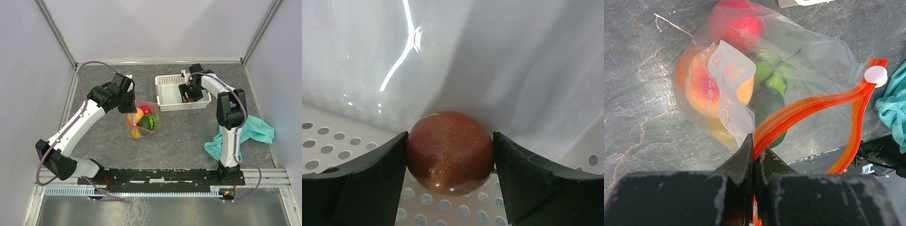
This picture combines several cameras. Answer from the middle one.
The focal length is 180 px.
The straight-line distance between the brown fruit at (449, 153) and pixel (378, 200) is 47 mm.
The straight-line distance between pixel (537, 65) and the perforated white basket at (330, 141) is 173 mm.
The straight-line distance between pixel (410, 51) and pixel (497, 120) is 85 mm.
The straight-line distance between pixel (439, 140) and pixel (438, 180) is 24 mm.
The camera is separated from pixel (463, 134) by 122 mm.
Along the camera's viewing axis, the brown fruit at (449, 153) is 115 mm out.
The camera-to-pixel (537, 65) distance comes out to 120 mm.
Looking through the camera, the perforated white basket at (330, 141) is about 155 mm away.
